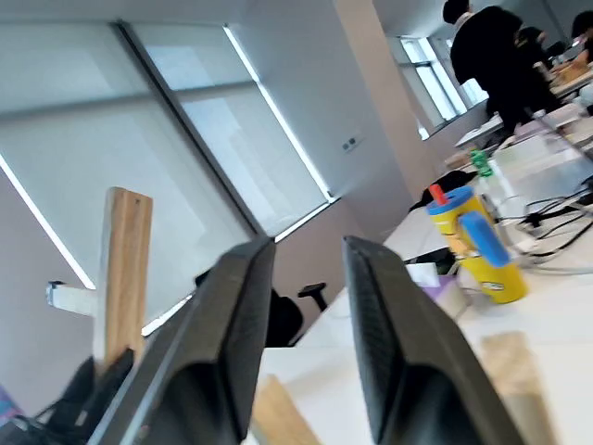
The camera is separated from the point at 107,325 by 10 inches.
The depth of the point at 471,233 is 18 inches.
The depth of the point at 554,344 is 15 inches.
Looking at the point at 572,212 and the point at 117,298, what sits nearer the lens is the point at 117,298.
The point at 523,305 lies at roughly 19 inches from the camera.
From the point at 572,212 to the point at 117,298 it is 33 inches.
